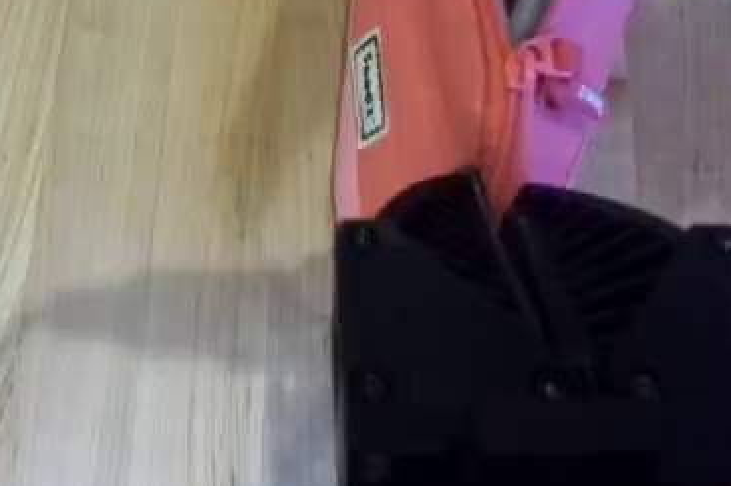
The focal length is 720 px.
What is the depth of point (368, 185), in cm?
21.4
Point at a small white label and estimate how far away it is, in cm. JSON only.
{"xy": [364, 52], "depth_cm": 21.9}
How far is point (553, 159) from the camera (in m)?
0.190
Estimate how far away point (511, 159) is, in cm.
18.4
